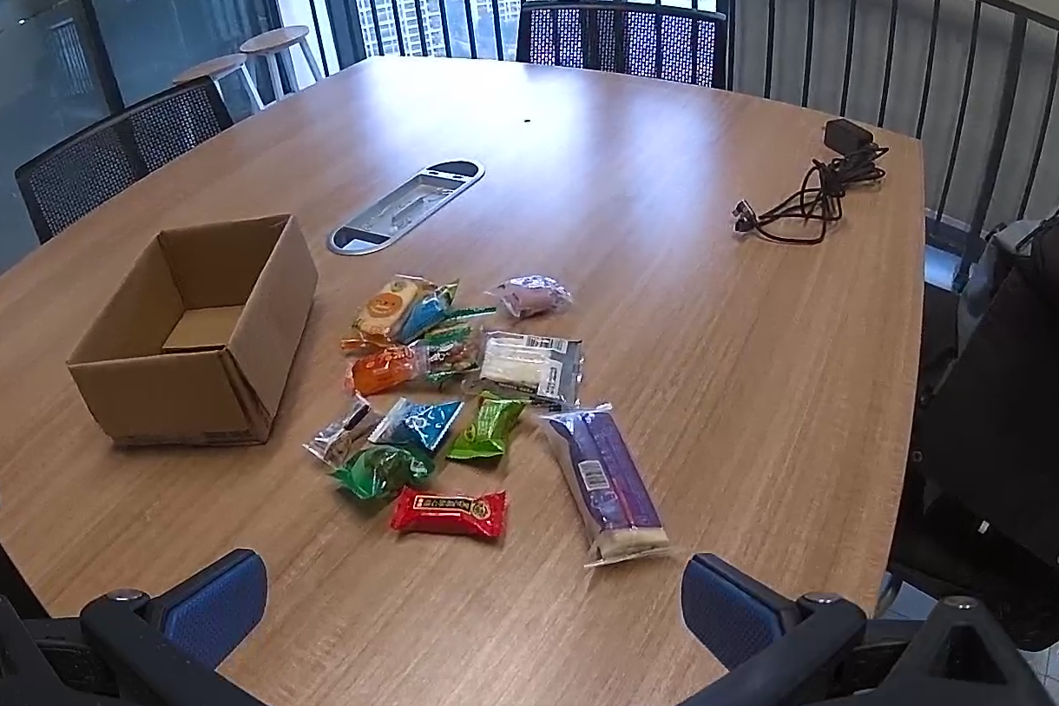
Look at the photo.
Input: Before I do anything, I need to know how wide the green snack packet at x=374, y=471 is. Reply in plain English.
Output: From the image, the width of the green snack packet at x=374, y=471 is estimated at 3.7 centimeters.
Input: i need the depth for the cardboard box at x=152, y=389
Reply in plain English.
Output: The distance between the lens and the cardboard box at x=152, y=389 is 44.9 centimeters.
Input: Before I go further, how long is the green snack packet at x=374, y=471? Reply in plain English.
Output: The overall length of the green snack packet at x=374, y=471 works out to 5.4 centimeters.
